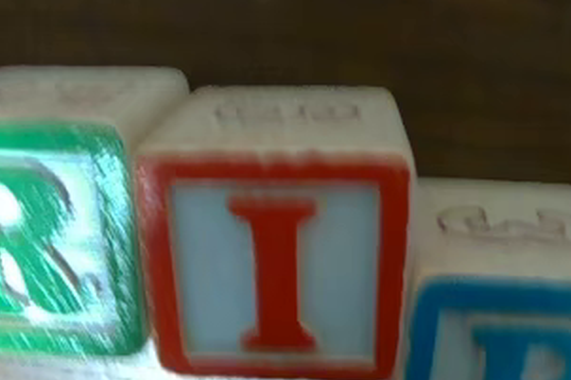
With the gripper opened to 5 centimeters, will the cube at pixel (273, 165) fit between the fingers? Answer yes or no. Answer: yes
